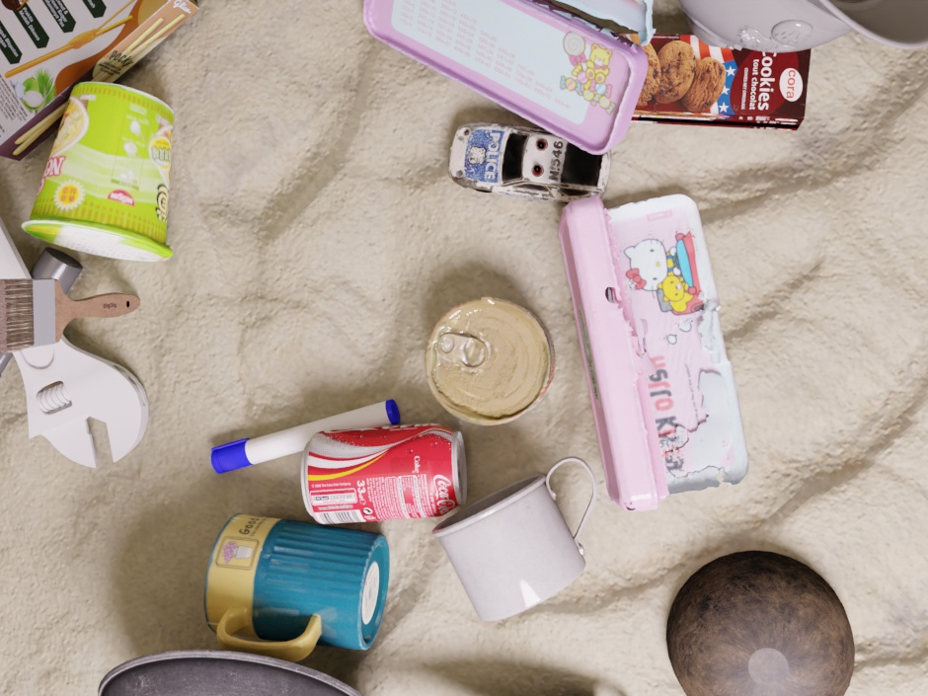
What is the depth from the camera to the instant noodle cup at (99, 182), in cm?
65.0
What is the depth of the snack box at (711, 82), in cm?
60.5
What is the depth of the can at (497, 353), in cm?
62.2
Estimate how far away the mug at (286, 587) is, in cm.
61.1
